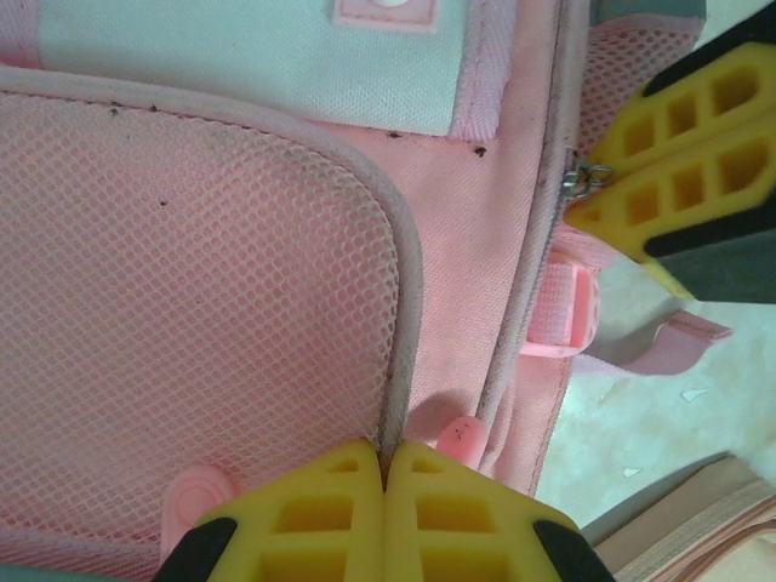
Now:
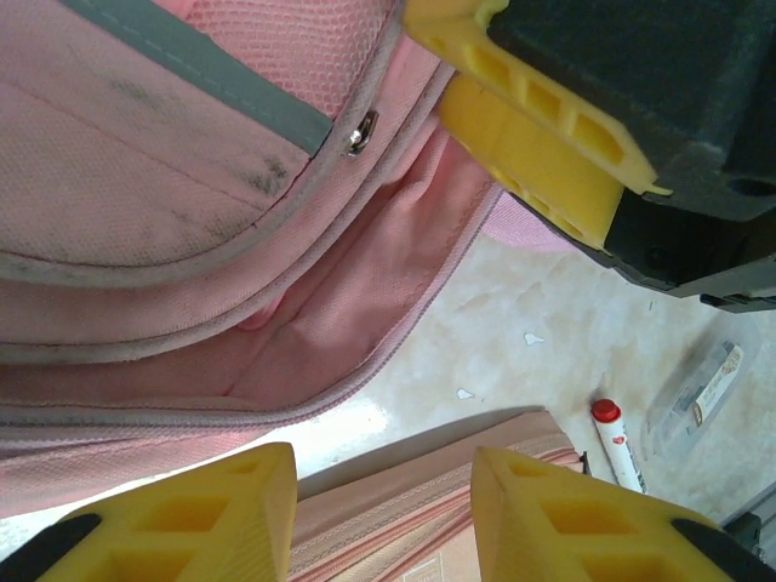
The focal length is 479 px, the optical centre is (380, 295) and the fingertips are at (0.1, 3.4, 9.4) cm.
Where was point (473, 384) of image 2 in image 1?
[637, 460]
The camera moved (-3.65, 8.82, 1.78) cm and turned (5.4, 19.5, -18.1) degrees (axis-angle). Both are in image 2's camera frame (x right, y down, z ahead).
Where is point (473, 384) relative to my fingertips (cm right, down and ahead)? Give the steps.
Match in image 1: (637, 460)
Lens distortion: small
Without the rotation = (637, 460) rotated by (-5.4, -19.5, 18.1) degrees = (397, 538)
Disparity in y = 538 - 384 = 154 px
Pixels from centre = 538 - 295 = 243 px
Depth = (focal length · move down - pixels from centre · move ahead) / disparity = (479 · 8.82 - 243 · 1.78) / 154 = (4224.78 - 432.54) / 154 = 3792.24 / 154 = 24.6 cm
Right of the camera = (x - centre x) · depth / focal length = (473 - 380) · 24.6 / 479 = 4.8 cm
Down from the camera = (y - centre y) · depth / focal length = (384 - 295) · 24.6 / 479 = 4.6 cm
Offset = (right, down, depth) - fingertips = (4.8, 4.6, 24.6) - (0.1, 3.4, 9.4) = (4.7, 1.2, 15.2) cm
Between the fingers? no
